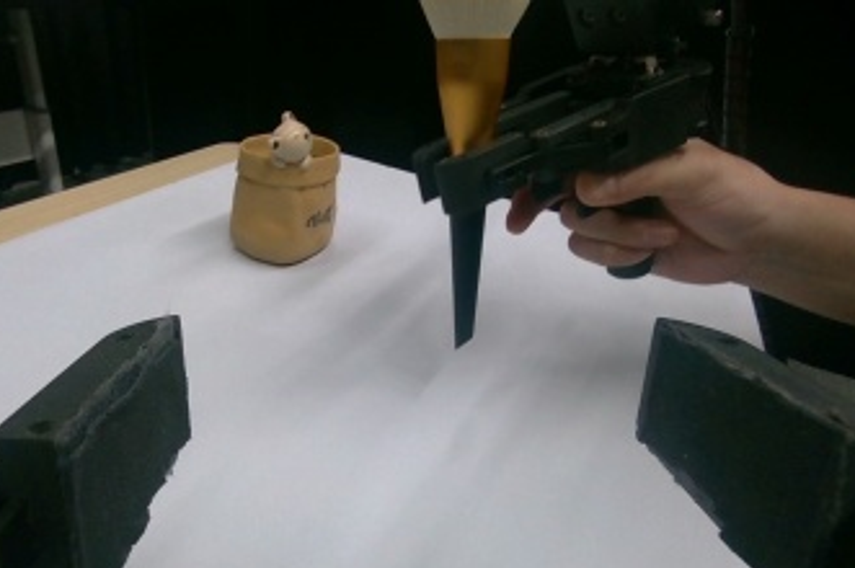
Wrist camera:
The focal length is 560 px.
Side to side, the width of the small pot at 285,200 is about 0.07 m.
The camera sees the small pot at 285,200 at a depth of 0.39 m.
Along its longest axis, the small pot at 285,200 measures 0.10 m.
